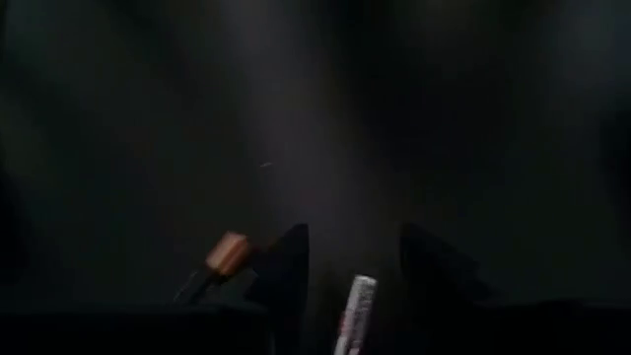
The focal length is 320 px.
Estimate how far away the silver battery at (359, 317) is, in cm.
13.5
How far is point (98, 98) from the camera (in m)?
0.205
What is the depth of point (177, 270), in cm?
15.2
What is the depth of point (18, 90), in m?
0.218
